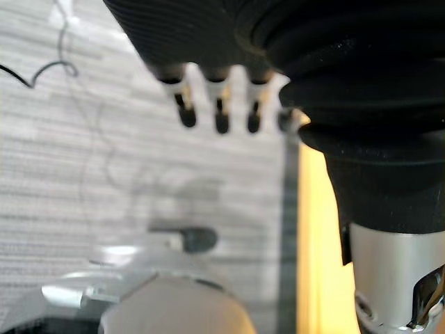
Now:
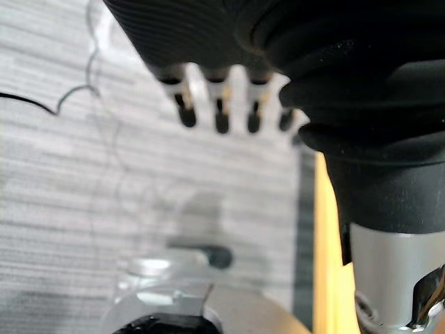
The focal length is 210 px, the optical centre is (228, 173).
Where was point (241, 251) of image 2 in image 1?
[226, 231]
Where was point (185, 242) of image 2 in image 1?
[169, 224]
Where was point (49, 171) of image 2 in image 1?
[21, 155]
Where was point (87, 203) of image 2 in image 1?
[64, 188]
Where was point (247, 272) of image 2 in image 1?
[234, 251]
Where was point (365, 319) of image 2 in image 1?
on the gripper
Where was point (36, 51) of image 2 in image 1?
out of view
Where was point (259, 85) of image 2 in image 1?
on the gripper
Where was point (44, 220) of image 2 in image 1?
[21, 207]
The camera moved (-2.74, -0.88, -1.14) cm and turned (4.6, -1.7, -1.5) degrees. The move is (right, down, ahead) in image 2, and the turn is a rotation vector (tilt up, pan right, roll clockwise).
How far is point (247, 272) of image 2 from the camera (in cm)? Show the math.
Match in image 1: (234, 251)
Lens distortion: small
With the camera's turn undone = (234, 251) rotated by (-4.6, 1.7, 1.5) degrees = (238, 271)
Parallax in x = 238 - 247 = -9 px, too small to triangulate
Depth by eye: about 58.5 cm
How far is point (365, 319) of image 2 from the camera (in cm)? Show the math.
Match in image 1: it moves with the camera, so can't triangulate
Depth by eye: about 9.2 cm
